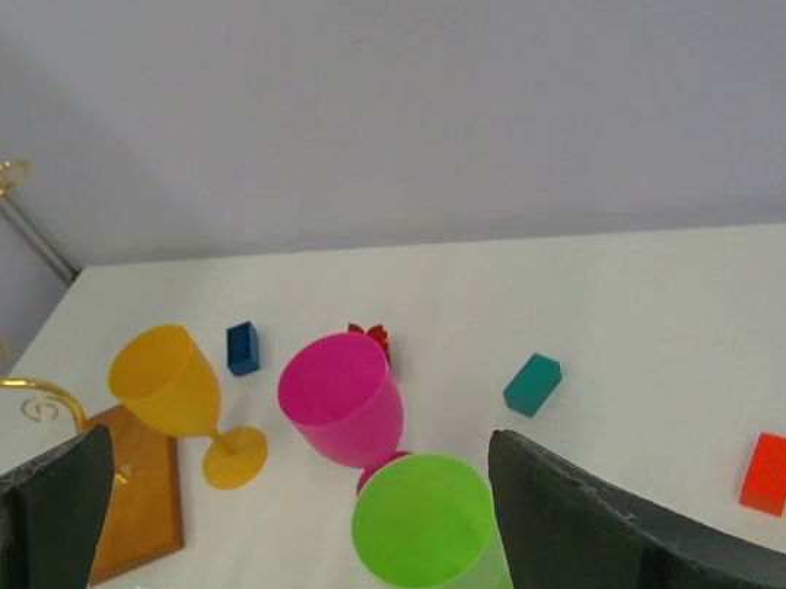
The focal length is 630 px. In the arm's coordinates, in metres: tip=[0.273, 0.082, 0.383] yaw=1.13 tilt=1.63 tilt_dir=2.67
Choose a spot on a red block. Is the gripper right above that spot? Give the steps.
Red block: pixel (776, 452)
Spot straight below the gripper: below the image
Gap right in the image: about 0.218 m
Gap up in the image: about 0.163 m
Image right, in the arm's axes = (cos(yaw), sin(yaw)) = (cos(1.13), sin(1.13)) = (0.427, 0.904)
Image up, in the arm's axes = (-sin(yaw), cos(yaw)) = (-0.904, 0.427)
Move = gap right * image right + gap up * image up = 0.218 * (0.427, 0.904) + 0.163 * (-0.904, 0.427) = (-0.054, 0.267) m
Target = tip + move = (0.273, 0.082) + (-0.054, 0.267) = (0.219, 0.349) m
Distance to move = sqrt((-0.054)^2 + 0.267^2) = 0.272 m
Lined up (within 0.02 m)? 0.272 >= 0.02, so no
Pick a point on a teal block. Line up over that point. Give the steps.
Teal block: pixel (535, 379)
Spot straight below the gripper: below the image
Gap right in the image: about 0.081 m
Gap up in the image: about 0.275 m
Image right, in the arm's axes = (cos(yaw), sin(yaw)) = (cos(1.13), sin(1.13)) = (0.427, 0.904)
Image up, in the arm's axes = (-sin(yaw), cos(yaw)) = (-0.904, 0.427)
Move = gap right * image right + gap up * image up = 0.081 * (0.427, 0.904) + 0.275 * (-0.904, 0.427) = (-0.214, 0.191) m
Target = tip + move = (0.273, 0.082) + (-0.214, 0.191) = (0.059, 0.273) m
Distance to move = sqrt((-0.214)^2 + 0.191^2) = 0.287 m
Lined up before the move (within 0.02 m)? 0.287 >= 0.02, so no
